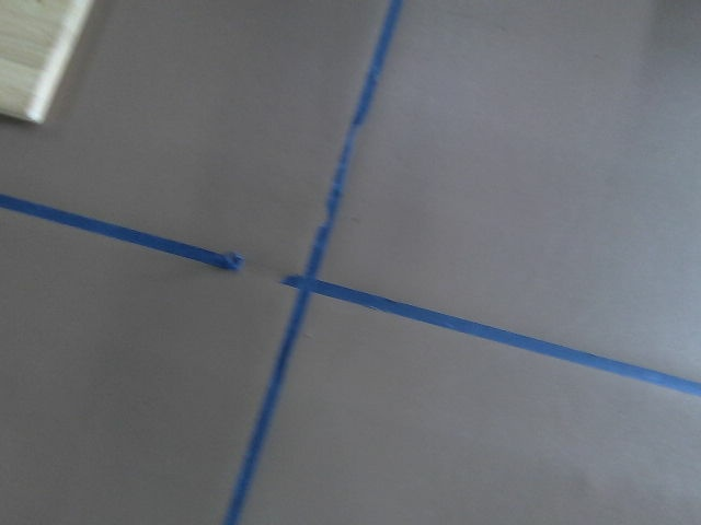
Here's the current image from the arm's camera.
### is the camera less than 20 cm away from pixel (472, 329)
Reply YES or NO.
NO

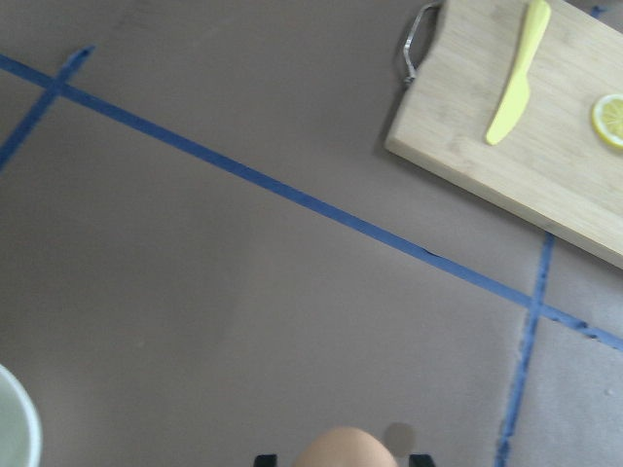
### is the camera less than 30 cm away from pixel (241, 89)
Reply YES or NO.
NO

